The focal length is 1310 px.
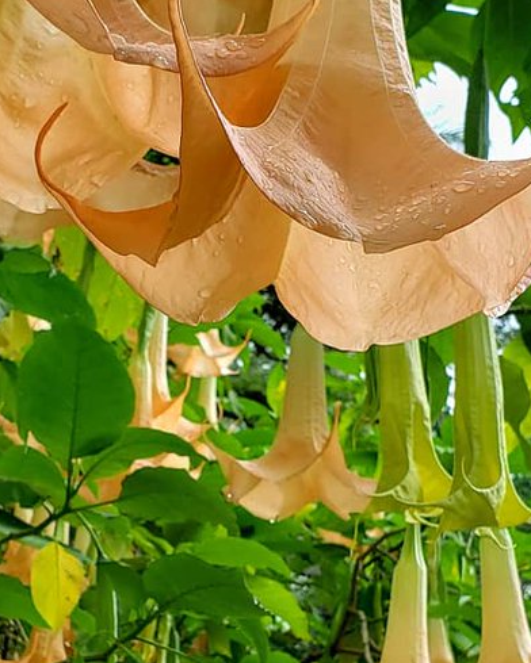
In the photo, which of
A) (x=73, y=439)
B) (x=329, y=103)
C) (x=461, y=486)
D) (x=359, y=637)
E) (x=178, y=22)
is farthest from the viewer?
(x=359, y=637)

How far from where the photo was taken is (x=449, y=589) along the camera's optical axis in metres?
2.17

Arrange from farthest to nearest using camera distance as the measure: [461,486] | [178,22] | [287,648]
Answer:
[287,648], [461,486], [178,22]

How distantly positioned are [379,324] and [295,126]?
0.26 feet

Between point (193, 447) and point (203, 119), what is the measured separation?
3.46 ft

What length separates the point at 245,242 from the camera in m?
0.34

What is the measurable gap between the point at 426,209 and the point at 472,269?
0.18 feet

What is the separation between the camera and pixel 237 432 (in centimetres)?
219

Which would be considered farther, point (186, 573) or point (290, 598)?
point (290, 598)

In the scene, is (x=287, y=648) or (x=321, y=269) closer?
(x=321, y=269)

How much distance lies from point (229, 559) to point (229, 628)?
50 cm

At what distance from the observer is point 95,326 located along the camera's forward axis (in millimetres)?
1037

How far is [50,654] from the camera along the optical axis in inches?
51.1

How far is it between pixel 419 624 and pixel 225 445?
2.64 ft

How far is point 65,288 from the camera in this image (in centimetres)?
109

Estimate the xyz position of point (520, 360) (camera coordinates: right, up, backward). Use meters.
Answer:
(0.18, -0.02, -0.97)

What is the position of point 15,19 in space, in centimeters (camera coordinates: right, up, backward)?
(-7, 9, -39)

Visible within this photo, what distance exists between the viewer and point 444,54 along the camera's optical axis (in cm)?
82

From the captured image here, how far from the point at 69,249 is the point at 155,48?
62 centimetres

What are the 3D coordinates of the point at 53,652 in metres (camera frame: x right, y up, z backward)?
(-0.22, -0.33, -1.31)

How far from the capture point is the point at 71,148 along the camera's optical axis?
37cm

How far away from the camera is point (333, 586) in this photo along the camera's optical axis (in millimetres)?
2122
